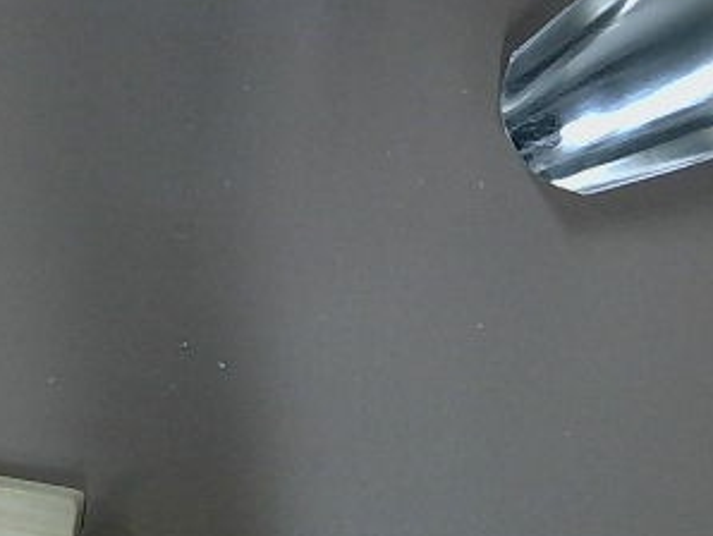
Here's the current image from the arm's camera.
viewer distance to the point at (77, 171) = 50.2 cm
estimated depth of the point at (61, 206) = 50.2 cm
3D distance between the point at (601, 123) and the point at (61, 206) = 24.5 cm
distance the point at (77, 171) to the point at (118, 223) = 3.1 cm
spatial distance the point at (364, 515) to the point at (228, 491) = 6.3 cm
range to the point at (118, 223) = 50.3 cm
